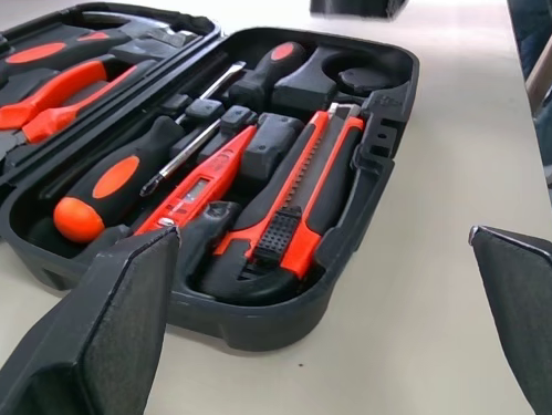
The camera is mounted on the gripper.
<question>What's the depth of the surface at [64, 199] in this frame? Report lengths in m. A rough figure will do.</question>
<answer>It's 0.18 metres away.</answer>
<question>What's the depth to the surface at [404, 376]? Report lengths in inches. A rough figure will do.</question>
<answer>6 inches or so.</answer>
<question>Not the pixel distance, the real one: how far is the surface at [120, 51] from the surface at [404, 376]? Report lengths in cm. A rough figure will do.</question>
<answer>About 26 centimetres, straight-line.</answer>
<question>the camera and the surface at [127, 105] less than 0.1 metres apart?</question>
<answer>no</answer>
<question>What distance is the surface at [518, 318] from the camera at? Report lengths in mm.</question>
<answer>Roughly 81 millimetres from the viewpoint.</answer>
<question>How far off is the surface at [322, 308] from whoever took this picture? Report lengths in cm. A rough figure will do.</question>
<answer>Looks like 15 centimetres.</answer>
